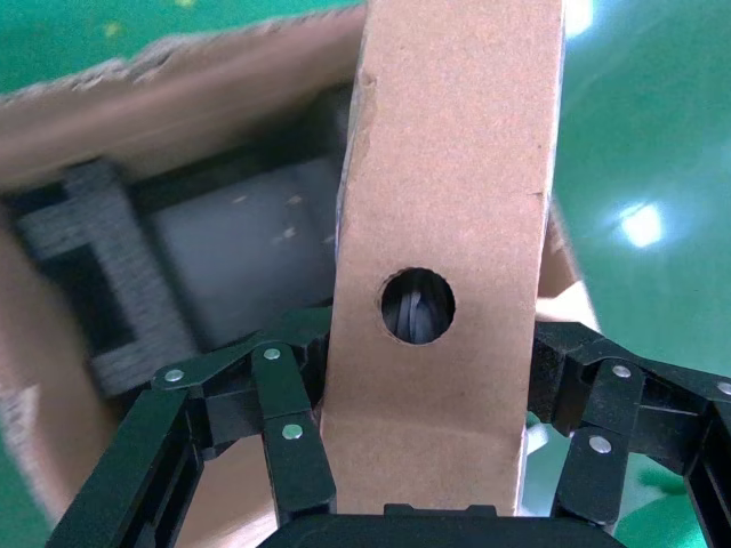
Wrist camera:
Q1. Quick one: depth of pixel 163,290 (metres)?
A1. 0.461 metres, roughly.

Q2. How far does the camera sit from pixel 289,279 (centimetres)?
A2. It's 60.1 centimetres away.

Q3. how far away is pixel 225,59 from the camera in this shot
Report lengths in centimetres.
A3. I'd say 36.9 centimetres.

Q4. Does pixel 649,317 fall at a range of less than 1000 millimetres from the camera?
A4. yes

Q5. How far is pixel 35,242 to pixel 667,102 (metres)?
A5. Somewhere around 0.747 metres.

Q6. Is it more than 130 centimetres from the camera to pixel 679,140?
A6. no

